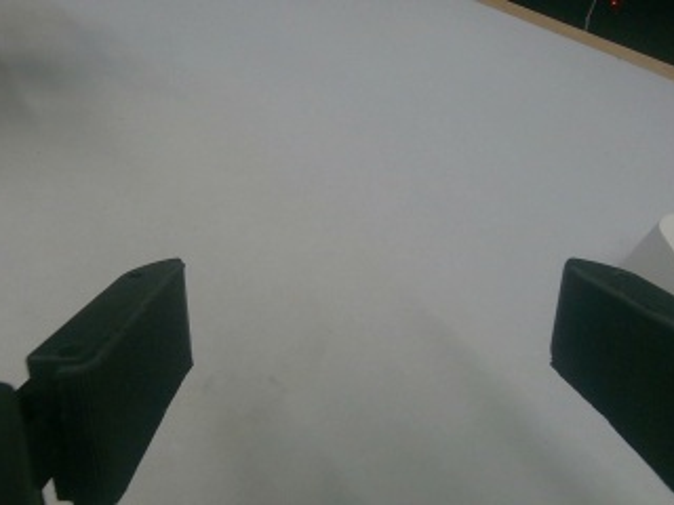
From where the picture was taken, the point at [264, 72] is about 0.337 m away.
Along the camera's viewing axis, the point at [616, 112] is 0.341 m out.
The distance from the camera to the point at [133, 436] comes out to 0.069 m.
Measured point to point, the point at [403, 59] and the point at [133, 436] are 0.367 m apart.
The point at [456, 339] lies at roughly 0.186 m from the camera.
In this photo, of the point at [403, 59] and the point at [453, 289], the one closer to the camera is the point at [453, 289].
